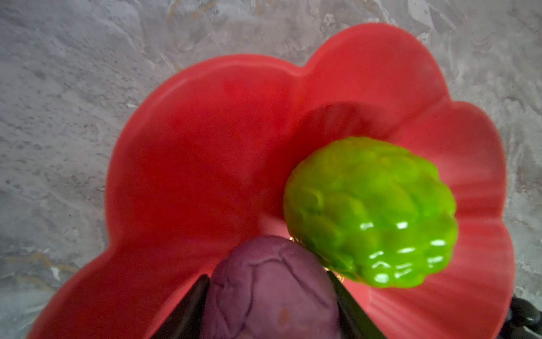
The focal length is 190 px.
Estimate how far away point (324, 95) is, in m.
0.094
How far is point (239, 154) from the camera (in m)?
0.094
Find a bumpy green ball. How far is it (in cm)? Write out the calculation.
Position in the image: (369, 202)
Edge pixels: (351, 279), (392, 144)
Span in pixels = √((392 - 351)² + (279 - 144)²) = 141 px
Real span ≈ 5.7 cm
Distance from the camera = focal length × real span / span in pixels = 190 × 5.7 / 141 = 7.7 cm
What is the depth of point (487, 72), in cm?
18.6
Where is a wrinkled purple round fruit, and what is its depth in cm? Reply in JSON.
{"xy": [271, 297], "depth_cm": 6.6}
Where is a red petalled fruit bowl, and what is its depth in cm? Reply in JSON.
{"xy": [213, 143], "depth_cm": 7.9}
